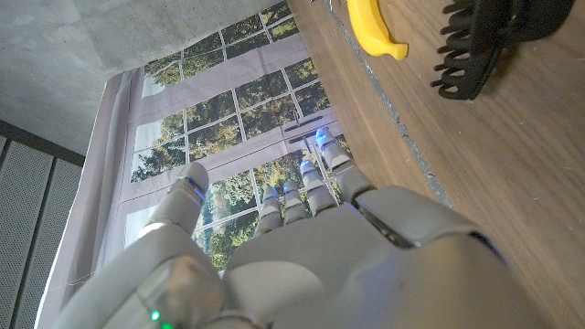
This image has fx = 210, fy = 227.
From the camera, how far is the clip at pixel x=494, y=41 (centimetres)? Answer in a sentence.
From where the picture was taken, the clip at pixel x=494, y=41 is about 12.1 centimetres away.
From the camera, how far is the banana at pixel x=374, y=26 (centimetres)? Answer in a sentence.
From where the picture was taken, the banana at pixel x=374, y=26 is about 25.8 centimetres away.
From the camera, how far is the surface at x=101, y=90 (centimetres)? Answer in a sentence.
From where the picture was taken, the surface at x=101, y=90 is about 104.4 centimetres away.
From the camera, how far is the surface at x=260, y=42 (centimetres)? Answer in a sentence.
From where the picture was taken, the surface at x=260, y=42 is about 85.2 centimetres away.
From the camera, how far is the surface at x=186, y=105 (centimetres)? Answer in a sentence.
From where the picture was taken, the surface at x=186, y=105 is about 77.7 centimetres away.
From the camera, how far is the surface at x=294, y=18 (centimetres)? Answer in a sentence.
From where the picture was taken, the surface at x=294, y=18 is about 83.2 centimetres away.
